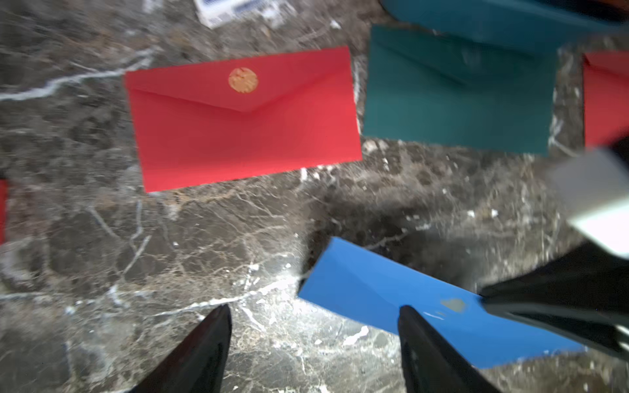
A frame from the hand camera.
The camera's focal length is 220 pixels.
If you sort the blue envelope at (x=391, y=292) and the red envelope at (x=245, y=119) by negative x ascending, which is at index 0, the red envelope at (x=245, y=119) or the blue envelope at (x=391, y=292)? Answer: the blue envelope
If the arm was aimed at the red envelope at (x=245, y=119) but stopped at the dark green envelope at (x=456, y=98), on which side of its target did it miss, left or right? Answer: right
